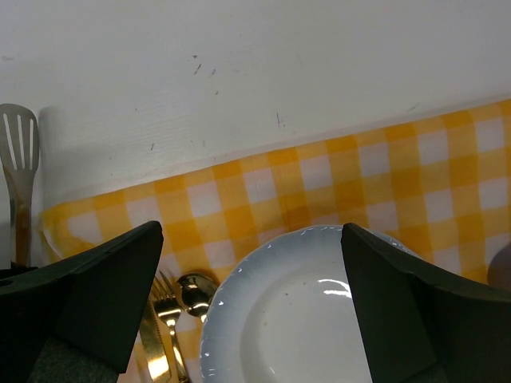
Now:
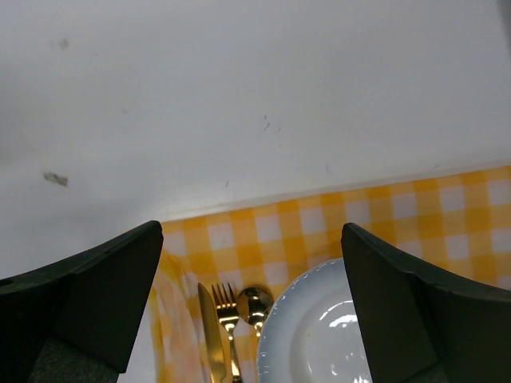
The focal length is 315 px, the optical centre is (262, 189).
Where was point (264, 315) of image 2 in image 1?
[208, 306]
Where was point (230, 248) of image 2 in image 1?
hidden
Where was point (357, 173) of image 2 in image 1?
[315, 123]
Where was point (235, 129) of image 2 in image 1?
[157, 75]
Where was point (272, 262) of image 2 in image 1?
[214, 241]
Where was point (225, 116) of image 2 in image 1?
[143, 58]
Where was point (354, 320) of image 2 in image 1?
[319, 302]
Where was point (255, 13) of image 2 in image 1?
out of view
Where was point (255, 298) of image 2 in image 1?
[192, 286]
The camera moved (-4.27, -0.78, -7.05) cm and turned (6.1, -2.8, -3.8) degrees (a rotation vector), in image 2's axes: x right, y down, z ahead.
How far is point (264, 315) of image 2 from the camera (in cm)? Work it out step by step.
In image 1: (208, 306)
Lens distortion: small
With the camera's turn undone = (208, 306) rotated by (-6.1, 2.8, 3.8) degrees = (213, 341)
Disparity in x = 213 - 264 = -51 px
Pixels from centre = 213 - 262 = -49 px
Depth = (focal length * move right - pixels from centre * move ahead) / disparity = (315 * (-4.27) - (-49) * (-7.05)) / (-51) = (-1345.05 - 345.45) / (-51) = -1690.5 / (-51) = 33.1 cm
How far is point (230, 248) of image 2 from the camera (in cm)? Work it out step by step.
In image 1: hidden, so can't triangulate
Depth by eye: about 32.7 cm
